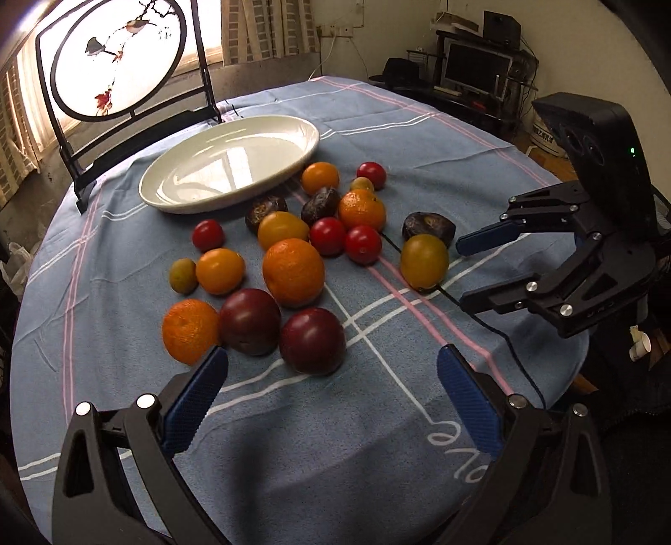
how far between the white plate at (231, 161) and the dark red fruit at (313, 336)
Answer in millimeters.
300 mm

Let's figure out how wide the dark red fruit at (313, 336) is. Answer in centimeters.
3.6 cm

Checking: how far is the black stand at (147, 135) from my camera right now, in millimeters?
374 mm

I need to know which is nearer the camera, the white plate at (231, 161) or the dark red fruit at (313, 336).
the dark red fruit

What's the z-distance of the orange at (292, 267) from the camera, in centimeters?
16.2 cm

